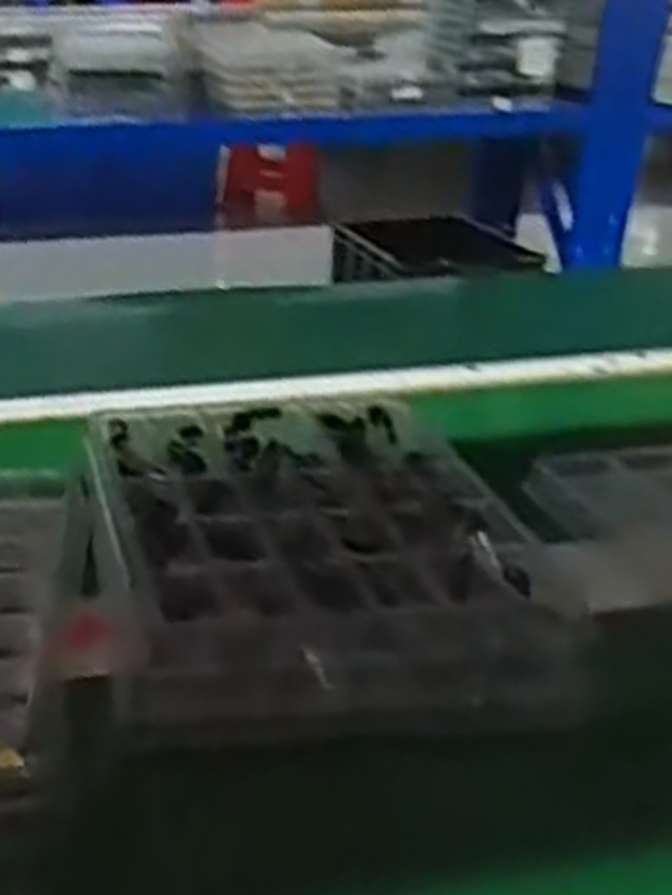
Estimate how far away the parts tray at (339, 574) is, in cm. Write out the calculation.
Endpoints: (104, 593), (562, 593)
Physical size: about 28.0 cm
Size in the image = 562 - 104 = 458 px
Focal length: about 1160 px
Depth = focal length * physical size / size in the image = 1160 * 28.0 / 458 = 70.9 cm
